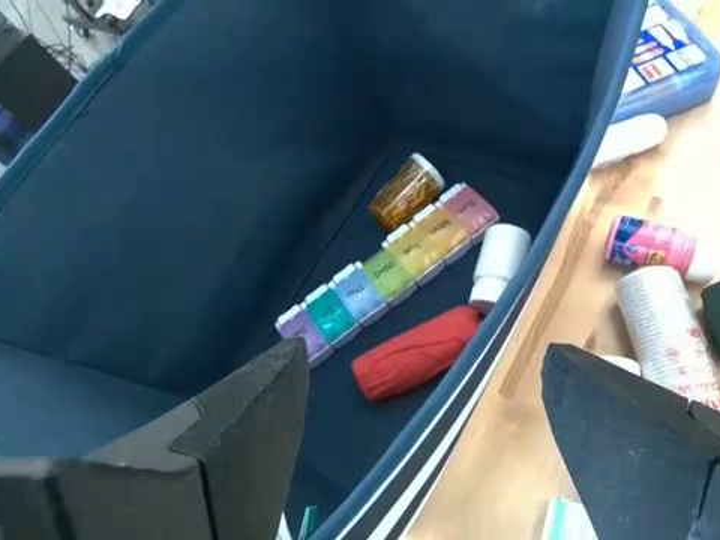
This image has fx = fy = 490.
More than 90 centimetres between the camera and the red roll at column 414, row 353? no
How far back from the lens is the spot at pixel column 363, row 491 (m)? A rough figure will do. 0.14 metres
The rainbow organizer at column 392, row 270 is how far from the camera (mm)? 441 millimetres
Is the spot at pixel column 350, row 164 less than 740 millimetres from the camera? yes
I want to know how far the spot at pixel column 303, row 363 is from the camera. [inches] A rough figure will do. 4 inches
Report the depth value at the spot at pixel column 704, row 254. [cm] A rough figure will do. 37 centimetres
